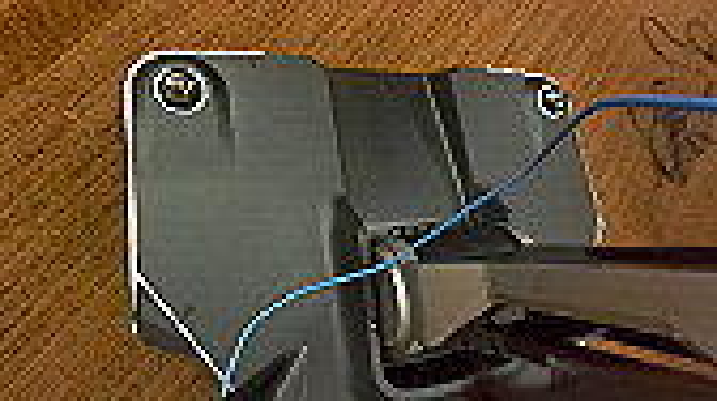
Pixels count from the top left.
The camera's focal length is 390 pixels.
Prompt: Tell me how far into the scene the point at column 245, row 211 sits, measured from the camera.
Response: 426 millimeters or so.

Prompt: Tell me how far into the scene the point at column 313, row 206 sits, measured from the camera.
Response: 449 millimeters or so.

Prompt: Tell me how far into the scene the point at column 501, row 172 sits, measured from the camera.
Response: 570 millimeters or so.

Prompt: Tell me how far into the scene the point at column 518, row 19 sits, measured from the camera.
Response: 935 millimeters or so.

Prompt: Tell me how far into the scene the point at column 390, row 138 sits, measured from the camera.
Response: 551 millimeters or so.

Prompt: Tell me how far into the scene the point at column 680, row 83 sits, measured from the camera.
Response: 1136 millimeters or so.

